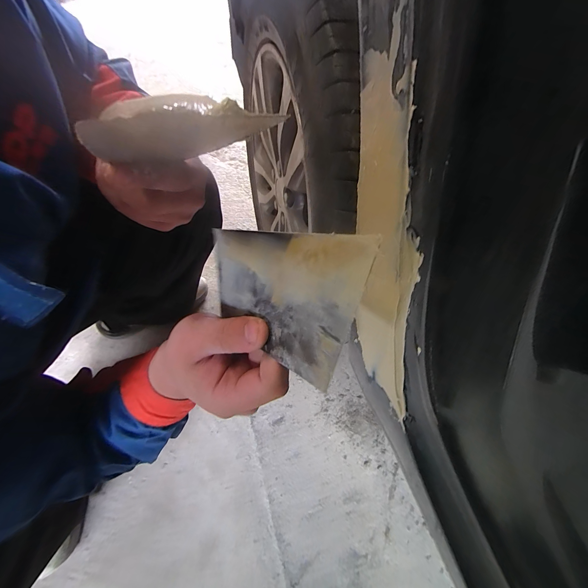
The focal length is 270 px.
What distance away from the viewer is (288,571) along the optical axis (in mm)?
482

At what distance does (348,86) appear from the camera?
0.797 feet

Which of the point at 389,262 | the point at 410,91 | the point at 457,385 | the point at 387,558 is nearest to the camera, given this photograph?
the point at 410,91

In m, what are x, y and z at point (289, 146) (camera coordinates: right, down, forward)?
(-0.007, -0.212, 0.394)

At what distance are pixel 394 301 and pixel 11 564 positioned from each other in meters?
0.578

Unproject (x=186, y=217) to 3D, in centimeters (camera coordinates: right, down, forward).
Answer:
(-9.8, -6.9, 24.9)

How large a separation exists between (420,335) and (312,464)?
51.8 cm

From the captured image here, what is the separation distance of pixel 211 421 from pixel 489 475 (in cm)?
56.9

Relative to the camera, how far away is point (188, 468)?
57.0 cm

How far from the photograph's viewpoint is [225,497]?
54.4cm

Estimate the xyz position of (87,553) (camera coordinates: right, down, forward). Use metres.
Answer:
(-0.378, 0.474, 0.500)

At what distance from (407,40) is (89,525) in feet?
2.661

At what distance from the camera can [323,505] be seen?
1.748 feet

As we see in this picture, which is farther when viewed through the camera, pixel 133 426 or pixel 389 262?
pixel 133 426

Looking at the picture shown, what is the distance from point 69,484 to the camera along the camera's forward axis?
285 mm

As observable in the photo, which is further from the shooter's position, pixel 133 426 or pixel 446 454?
pixel 133 426

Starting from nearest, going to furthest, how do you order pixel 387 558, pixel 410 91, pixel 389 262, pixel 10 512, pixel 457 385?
pixel 410 91, pixel 389 262, pixel 457 385, pixel 10 512, pixel 387 558

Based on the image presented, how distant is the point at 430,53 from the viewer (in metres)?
0.109

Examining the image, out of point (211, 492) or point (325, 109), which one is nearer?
point (325, 109)

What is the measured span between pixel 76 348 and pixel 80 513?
392 mm

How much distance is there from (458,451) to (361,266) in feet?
0.592

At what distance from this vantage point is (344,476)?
0.560m

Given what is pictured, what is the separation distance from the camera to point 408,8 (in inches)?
4.21
